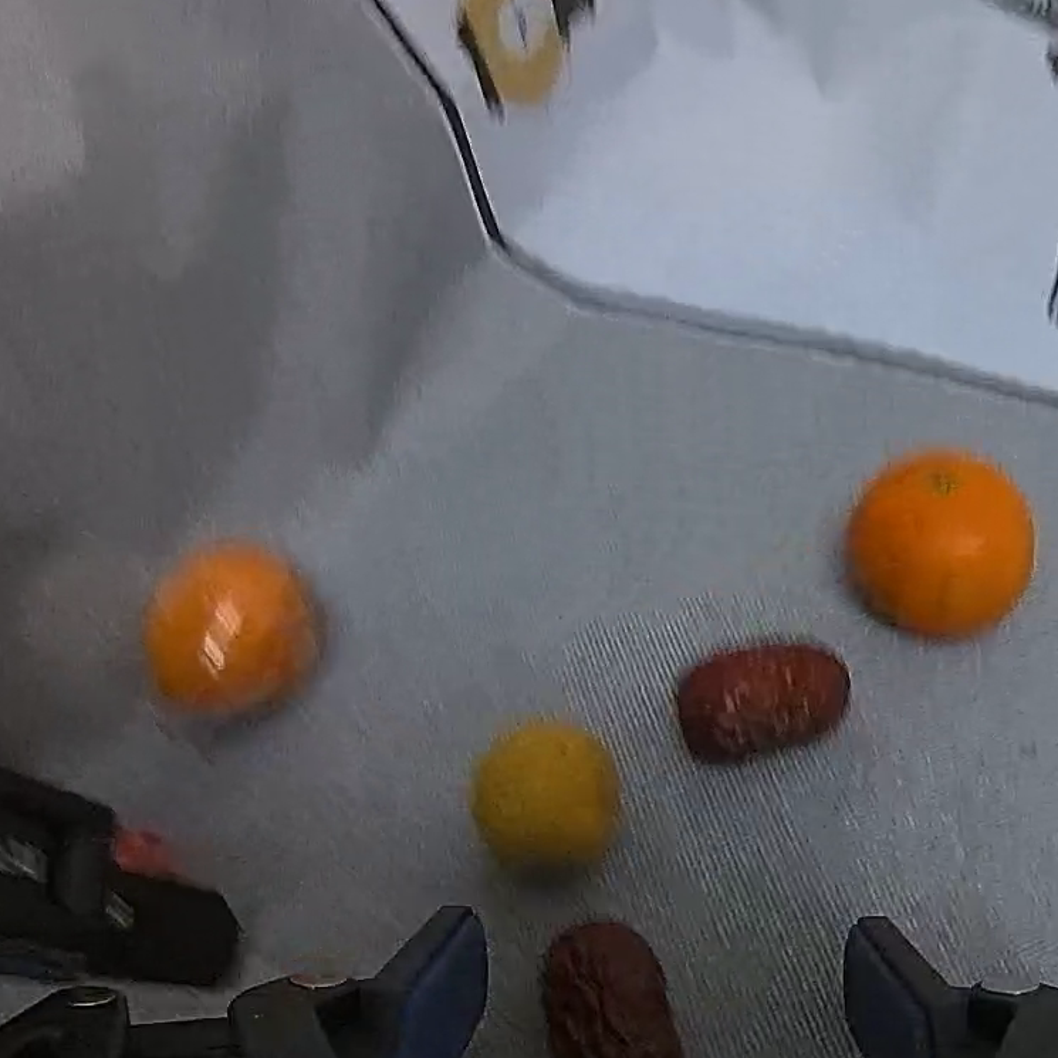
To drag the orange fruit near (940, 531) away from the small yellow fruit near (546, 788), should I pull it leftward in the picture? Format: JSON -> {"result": "no"}
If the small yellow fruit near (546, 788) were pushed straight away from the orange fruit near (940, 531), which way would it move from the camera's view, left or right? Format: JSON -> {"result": "left"}
